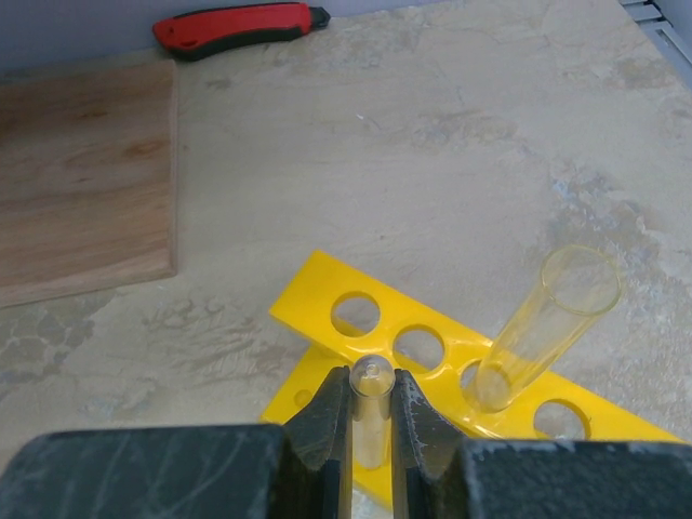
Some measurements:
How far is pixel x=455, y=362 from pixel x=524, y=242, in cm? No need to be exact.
roughly 16 cm
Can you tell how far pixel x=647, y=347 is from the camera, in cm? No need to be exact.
roughly 28 cm
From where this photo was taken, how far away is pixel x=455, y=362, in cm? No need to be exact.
roughly 19 cm
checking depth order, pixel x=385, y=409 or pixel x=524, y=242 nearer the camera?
pixel x=385, y=409
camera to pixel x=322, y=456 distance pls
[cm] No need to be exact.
roughly 8 cm
